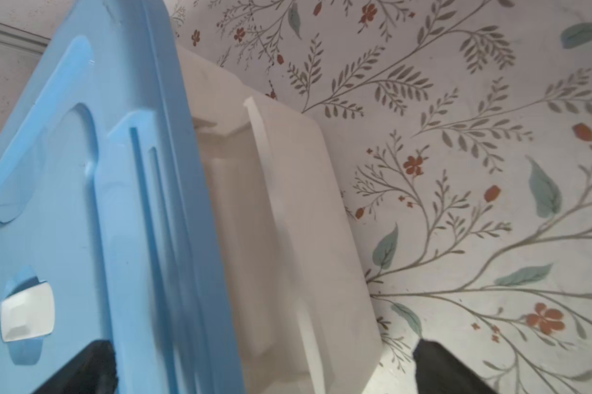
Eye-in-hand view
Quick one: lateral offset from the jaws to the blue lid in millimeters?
Left 72 millimeters.
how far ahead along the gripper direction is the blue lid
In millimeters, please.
52 millimeters.
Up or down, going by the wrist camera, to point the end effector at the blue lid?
Up.
